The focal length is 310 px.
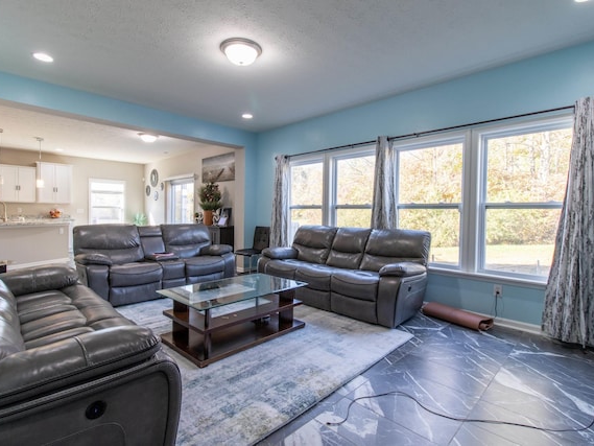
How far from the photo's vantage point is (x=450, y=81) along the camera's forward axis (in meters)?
3.64

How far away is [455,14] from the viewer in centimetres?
241

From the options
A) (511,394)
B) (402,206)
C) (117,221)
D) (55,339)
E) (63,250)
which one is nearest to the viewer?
(55,339)

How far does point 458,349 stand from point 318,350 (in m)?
1.21

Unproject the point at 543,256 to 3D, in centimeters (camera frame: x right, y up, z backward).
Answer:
(243, -33, -314)

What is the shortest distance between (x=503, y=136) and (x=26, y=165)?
31.6 feet

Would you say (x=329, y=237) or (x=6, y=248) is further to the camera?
(x=6, y=248)

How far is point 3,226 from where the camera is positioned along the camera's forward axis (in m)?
5.68

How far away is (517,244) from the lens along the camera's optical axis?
329 centimetres

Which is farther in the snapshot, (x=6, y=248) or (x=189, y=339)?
(x=6, y=248)

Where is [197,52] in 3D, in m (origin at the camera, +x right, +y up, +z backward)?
(-0.95, 1.62, -2.92)

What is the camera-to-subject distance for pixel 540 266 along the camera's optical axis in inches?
124

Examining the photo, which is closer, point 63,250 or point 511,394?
point 511,394

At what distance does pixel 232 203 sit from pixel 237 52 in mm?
3722

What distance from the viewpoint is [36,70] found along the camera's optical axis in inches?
129

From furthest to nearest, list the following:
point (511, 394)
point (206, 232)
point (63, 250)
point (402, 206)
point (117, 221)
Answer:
point (117, 221)
point (63, 250)
point (206, 232)
point (402, 206)
point (511, 394)

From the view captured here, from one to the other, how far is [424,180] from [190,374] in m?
3.37

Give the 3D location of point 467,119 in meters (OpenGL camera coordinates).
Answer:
(1.89, 1.15, -3.51)

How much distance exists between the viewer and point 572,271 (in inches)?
108

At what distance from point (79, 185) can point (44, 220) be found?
2.00 meters

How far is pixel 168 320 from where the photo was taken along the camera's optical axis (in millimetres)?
3219

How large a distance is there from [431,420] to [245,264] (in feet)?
14.9

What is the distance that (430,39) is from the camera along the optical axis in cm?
275
